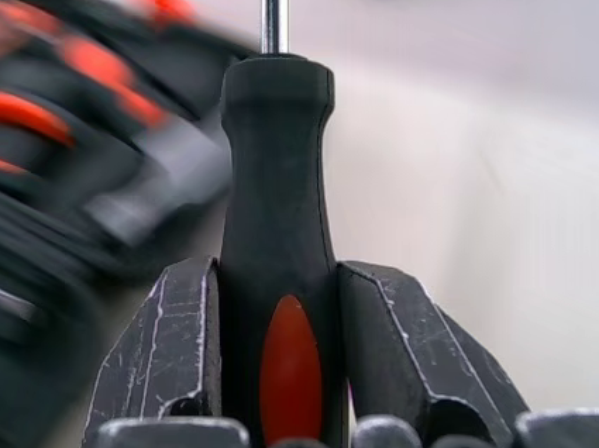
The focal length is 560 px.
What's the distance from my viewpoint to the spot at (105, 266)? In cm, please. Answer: Roughly 21.3cm.
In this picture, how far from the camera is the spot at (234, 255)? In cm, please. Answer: Depth: 9.2cm.
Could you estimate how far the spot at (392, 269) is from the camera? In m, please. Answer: About 0.090m from the camera.
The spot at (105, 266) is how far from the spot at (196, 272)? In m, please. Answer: About 0.142m.
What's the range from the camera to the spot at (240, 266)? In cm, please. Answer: About 9.1cm from the camera.
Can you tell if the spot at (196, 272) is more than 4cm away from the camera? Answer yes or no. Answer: yes
